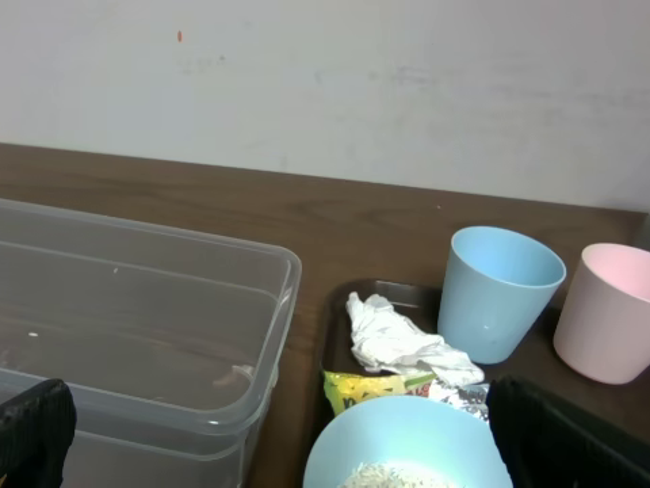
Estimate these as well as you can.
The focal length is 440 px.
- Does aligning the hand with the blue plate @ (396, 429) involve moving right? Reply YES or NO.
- YES.
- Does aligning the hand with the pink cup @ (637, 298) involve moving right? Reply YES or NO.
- YES.
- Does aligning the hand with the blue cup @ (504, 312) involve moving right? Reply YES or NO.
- YES.
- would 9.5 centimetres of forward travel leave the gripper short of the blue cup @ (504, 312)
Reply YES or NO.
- YES.
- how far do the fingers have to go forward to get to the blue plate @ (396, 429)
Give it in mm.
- 99 millimetres.
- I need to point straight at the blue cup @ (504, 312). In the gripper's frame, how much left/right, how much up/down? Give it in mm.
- Right by 146 millimetres; down by 95 millimetres.
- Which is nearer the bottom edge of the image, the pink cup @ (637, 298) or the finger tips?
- The finger tips.
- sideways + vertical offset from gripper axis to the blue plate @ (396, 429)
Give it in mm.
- Right by 62 millimetres; down by 122 millimetres.
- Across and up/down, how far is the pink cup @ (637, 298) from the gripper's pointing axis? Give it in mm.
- Right by 220 millimetres; down by 77 millimetres.
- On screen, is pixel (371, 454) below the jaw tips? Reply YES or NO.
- YES.
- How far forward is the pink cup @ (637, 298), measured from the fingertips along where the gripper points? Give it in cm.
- 15.8 centimetres.
